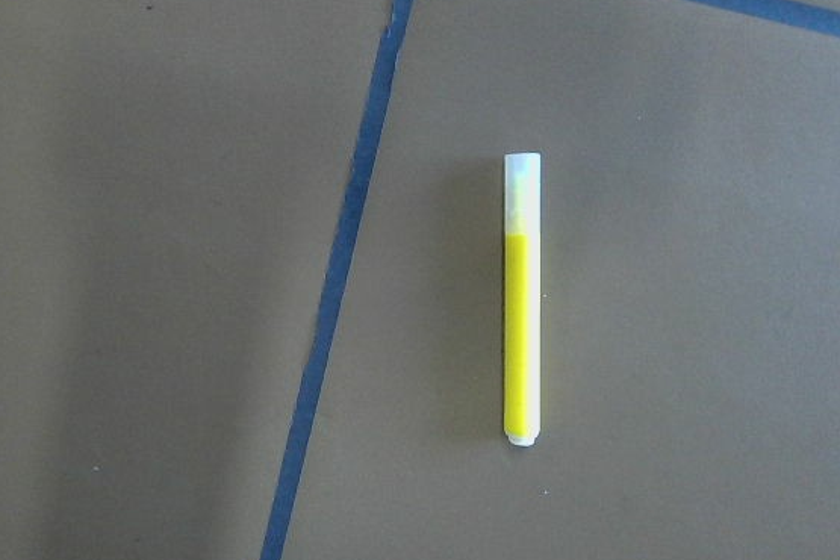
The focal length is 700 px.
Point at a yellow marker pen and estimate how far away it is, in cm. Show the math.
Position in the image: (524, 177)
Endpoints: (522, 153), (522, 445)
Size in pixels = 445 - 153 = 292 px
True size: about 13.4 cm
Depth = focal length * true size / size in pixels = 700 * 13.4 / 292 = 32.1 cm
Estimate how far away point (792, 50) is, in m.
0.307
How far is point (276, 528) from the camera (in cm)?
34.3
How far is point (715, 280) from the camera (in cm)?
32.0
